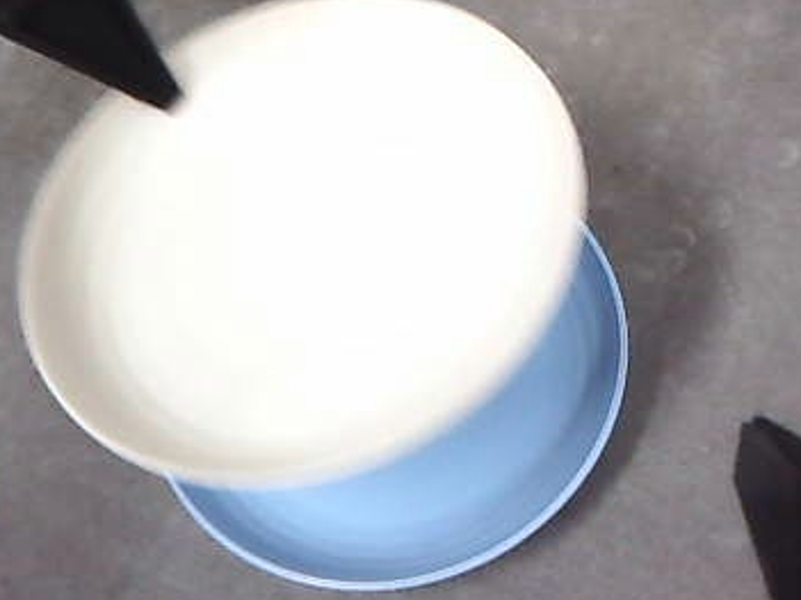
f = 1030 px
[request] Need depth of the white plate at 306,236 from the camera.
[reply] 37.9 cm.
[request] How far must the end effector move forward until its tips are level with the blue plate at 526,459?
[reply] About 23.7 cm along the axis.
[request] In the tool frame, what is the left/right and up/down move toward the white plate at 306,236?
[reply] Move 1.9 cm to the left and 7.5 cm down.
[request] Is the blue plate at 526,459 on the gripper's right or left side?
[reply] I'm going with right.
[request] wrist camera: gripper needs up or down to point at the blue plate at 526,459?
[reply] The answer is down.
